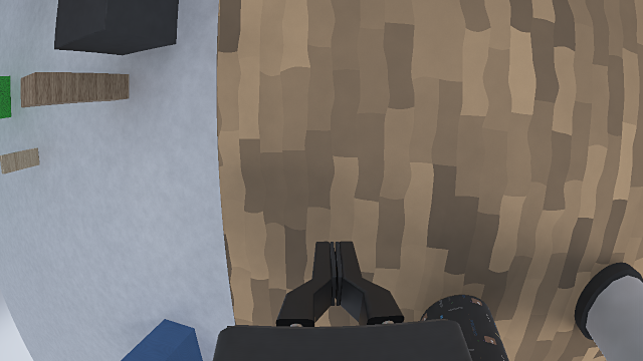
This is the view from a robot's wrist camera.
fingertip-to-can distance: 147mm.
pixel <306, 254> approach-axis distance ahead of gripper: 97mm.
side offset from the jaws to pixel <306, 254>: Left by 18mm.
